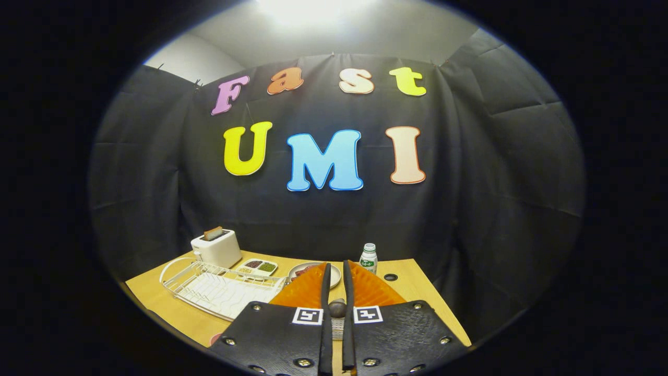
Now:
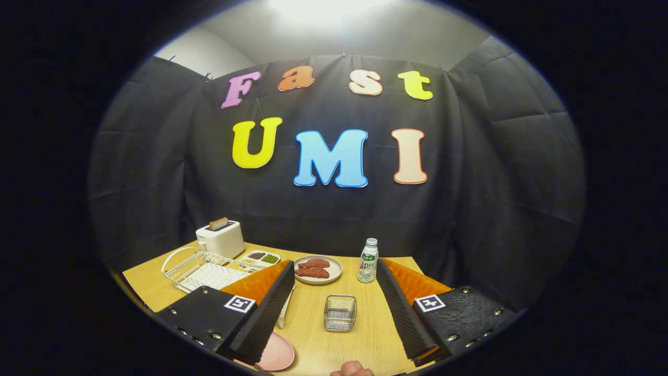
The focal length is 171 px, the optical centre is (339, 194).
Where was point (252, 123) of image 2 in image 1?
[243, 129]
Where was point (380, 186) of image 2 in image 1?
[377, 188]
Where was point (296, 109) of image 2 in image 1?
[286, 112]
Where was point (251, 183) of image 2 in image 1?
[244, 190]
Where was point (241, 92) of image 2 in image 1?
[230, 97]
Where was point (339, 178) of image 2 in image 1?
[333, 182]
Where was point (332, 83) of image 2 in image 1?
[322, 83]
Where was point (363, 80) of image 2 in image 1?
[354, 79]
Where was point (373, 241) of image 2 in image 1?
[371, 246]
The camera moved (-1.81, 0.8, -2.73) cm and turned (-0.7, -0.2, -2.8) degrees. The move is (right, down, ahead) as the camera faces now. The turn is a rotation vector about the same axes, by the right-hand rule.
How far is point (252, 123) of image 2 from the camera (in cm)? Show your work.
In image 1: (243, 129)
Lens distortion: too large to triangulate
Depth ≈ 74.0 cm
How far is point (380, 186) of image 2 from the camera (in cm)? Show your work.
In image 1: (377, 188)
Lens distortion: small
Corrected for the turn = (377, 188) rotated by (0.7, 0.2, 2.8) degrees = (378, 188)
Parallax in x = 378 − 380 = -2 px, too small to triangulate
Depth ≈ 73.0 cm
